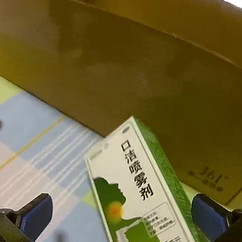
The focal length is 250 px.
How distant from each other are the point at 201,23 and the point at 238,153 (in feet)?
0.760

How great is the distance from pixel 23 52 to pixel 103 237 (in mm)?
198

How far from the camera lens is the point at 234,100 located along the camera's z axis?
156 mm

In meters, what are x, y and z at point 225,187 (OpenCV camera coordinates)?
(0.092, 0.057, 0.202)

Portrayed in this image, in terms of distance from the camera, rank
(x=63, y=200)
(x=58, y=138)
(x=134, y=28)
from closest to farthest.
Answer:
(x=134, y=28) < (x=63, y=200) < (x=58, y=138)

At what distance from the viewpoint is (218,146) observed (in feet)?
0.603

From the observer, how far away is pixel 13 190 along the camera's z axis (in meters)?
0.191

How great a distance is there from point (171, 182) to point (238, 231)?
0.281 feet

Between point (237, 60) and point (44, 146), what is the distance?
285mm

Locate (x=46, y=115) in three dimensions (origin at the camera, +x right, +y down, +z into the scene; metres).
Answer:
(-0.080, -0.006, 0.263)

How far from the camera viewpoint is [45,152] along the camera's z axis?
0.227m

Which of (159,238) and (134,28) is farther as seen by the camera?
(134,28)

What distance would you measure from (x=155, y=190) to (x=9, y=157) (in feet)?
0.461

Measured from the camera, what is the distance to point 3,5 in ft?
0.736

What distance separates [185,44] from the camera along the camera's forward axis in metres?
0.155

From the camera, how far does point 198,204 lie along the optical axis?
0.121 meters

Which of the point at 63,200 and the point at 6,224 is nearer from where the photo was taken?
the point at 6,224

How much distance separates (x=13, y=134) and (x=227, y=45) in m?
0.303

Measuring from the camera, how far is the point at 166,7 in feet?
1.150

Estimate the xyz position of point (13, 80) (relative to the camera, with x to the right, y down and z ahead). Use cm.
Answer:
(-13.1, -5.0, 28.7)

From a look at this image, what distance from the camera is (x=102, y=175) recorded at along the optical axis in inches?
7.35

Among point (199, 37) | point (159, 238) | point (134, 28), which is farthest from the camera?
point (199, 37)

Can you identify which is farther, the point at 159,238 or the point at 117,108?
the point at 117,108
